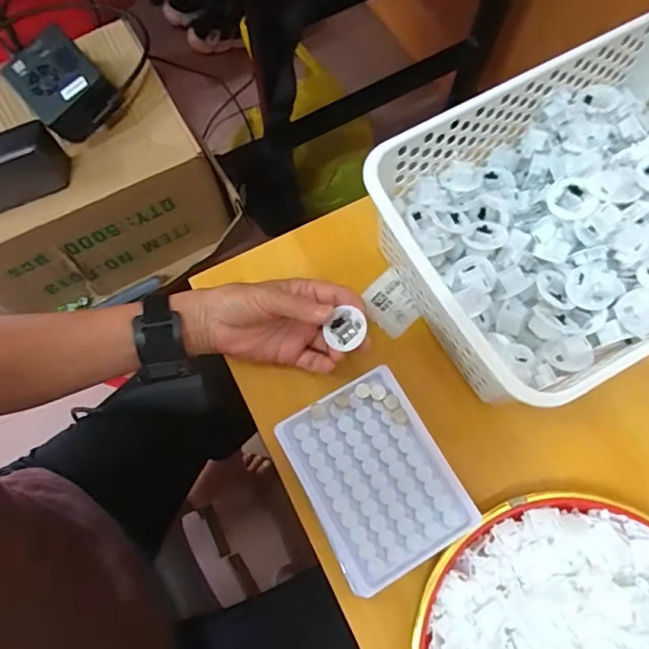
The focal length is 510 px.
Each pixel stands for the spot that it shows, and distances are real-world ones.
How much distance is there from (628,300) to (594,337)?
33mm

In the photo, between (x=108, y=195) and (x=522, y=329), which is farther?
(x=108, y=195)

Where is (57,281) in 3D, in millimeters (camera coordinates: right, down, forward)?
(-286, -46, 547)

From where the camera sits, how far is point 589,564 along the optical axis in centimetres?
34.2

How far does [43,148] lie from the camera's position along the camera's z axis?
1.641ft

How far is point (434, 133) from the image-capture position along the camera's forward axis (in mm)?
368

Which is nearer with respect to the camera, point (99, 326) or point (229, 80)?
point (99, 326)

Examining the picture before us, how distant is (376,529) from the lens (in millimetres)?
353

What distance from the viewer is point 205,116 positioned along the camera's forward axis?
1.098m

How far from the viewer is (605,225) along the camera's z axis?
354 mm

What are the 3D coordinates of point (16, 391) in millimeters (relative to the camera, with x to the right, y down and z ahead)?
(-223, 49, 369)

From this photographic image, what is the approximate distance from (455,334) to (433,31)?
876 mm

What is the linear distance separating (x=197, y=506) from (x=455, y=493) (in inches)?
19.30

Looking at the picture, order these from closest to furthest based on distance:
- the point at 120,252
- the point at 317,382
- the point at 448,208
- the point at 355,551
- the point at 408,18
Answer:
the point at 355,551 < the point at 448,208 < the point at 317,382 < the point at 120,252 < the point at 408,18

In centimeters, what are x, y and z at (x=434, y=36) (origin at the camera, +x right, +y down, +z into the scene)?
(21.7, -56.9, 100.8)

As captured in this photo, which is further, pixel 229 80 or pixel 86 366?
pixel 229 80

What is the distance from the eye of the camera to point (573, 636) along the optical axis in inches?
12.86

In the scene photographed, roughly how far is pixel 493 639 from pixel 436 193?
314mm

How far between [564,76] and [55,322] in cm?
42.8

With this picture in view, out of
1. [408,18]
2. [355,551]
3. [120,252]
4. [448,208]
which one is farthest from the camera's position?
[408,18]

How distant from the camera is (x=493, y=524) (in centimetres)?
36.0

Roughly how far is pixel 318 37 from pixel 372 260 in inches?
25.95

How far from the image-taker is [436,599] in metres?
0.347
